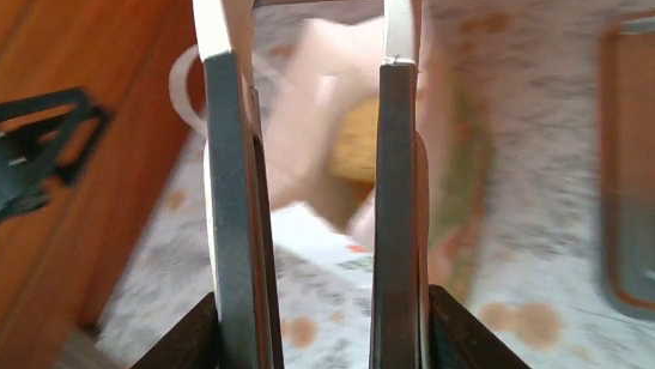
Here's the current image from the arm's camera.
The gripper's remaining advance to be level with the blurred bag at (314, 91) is 35 cm.
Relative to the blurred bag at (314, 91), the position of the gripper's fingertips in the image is lower.
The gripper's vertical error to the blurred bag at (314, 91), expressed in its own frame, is 8 cm down.
